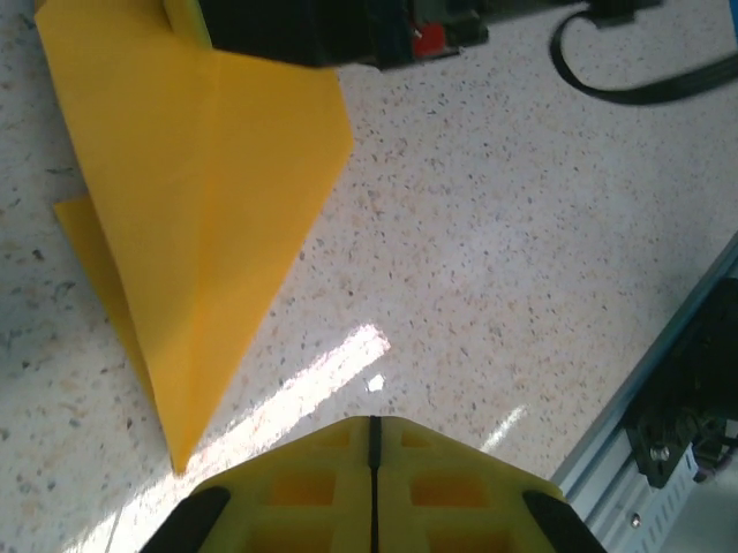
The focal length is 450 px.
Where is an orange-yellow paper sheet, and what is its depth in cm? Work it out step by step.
Location: (213, 152)
Edge pixels: (71, 240), (318, 212)
Size in pixels = sqrt((318 - 71)^2 + (240 - 212)^2) = 249 px
Real size: about 8.6 cm
Distance = focal length * real size / size in pixels = 450 * 8.6 / 249 = 15.5 cm
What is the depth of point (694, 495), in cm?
37.3
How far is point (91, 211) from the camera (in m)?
0.140
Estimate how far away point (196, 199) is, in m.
0.157
